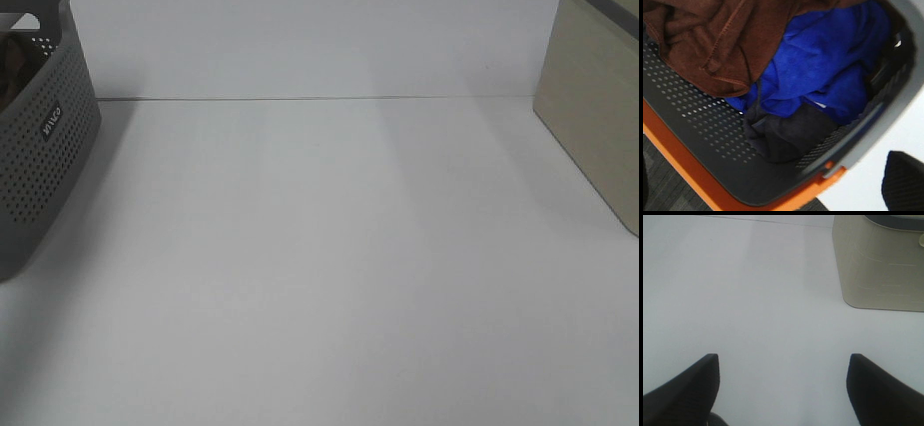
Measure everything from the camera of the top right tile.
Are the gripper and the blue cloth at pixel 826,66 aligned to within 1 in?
nope

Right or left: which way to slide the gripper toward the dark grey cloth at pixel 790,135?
Should be right.

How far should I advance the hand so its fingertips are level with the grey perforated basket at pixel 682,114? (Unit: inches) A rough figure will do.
10 in more.

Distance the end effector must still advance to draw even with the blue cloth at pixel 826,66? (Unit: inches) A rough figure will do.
Around 9 in to go.

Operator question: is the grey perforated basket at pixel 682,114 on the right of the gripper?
nope

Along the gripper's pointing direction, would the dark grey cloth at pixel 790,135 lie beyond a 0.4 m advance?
nope

